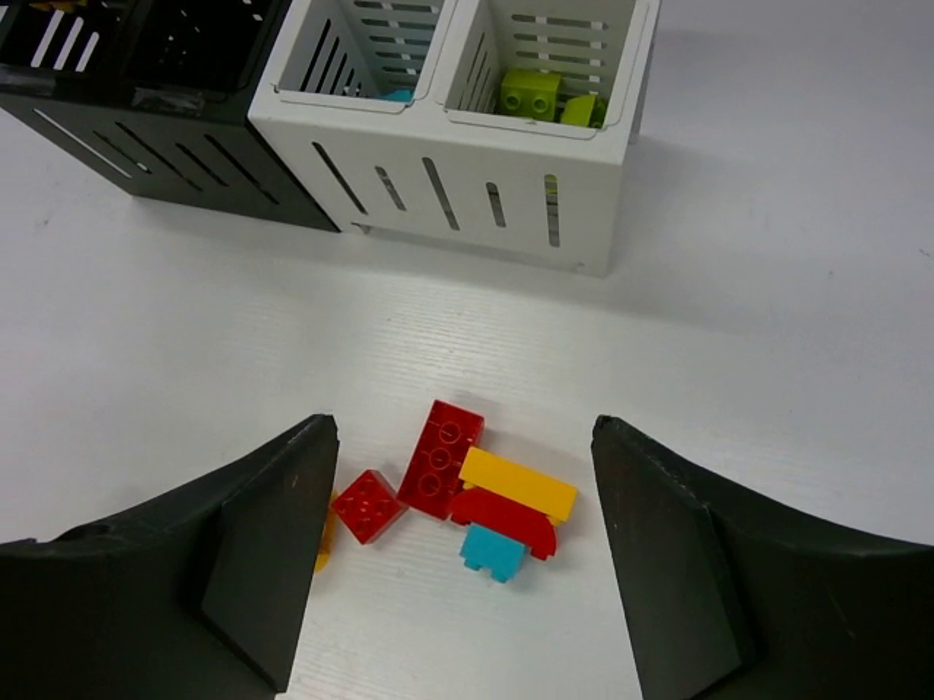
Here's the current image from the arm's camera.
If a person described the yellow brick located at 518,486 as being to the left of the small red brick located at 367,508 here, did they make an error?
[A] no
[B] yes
B
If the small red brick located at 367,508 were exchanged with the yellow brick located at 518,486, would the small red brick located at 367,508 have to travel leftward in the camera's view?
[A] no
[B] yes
A
